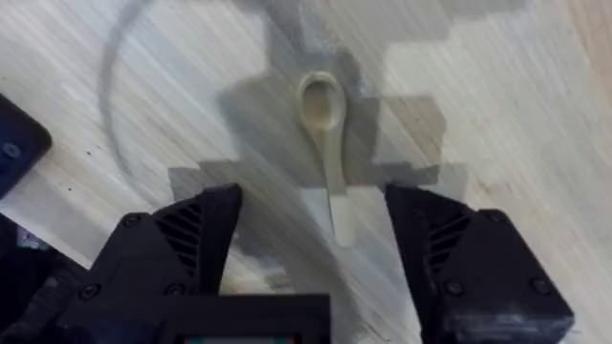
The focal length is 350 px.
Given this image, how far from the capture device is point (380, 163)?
20.0 cm

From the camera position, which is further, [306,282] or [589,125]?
[306,282]

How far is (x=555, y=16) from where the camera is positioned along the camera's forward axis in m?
0.16

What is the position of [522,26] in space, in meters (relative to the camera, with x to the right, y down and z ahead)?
(0.101, -0.067, 0.166)

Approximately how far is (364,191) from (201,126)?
10.0 centimetres

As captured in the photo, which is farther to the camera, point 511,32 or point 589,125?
point 589,125

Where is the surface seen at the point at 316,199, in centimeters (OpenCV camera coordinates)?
(0.4, 1.9, 21.1)

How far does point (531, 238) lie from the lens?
227mm

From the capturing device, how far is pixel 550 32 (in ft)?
0.55

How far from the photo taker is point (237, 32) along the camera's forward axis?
166 mm

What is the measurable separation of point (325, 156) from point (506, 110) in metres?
0.10

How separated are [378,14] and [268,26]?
5.2cm

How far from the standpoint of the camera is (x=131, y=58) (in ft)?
0.56

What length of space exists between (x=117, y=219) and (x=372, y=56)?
17.8 cm

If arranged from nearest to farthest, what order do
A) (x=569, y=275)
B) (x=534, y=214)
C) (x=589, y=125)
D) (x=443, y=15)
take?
(x=443, y=15) < (x=589, y=125) < (x=534, y=214) < (x=569, y=275)

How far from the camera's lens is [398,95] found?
181 mm

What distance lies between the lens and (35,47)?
0.17 metres
